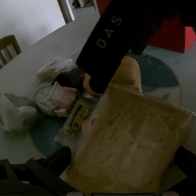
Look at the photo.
[INFO] pixel (55, 64) observed depth: 30.5cm
[INFO] measured depth of the bun located at (131, 70): 17.2cm
[INFO] point-to-point distance the bun located at (131, 70)–pixel (56, 8): 137.2cm
[INFO] pixel (56, 8) camera depth: 124.2cm
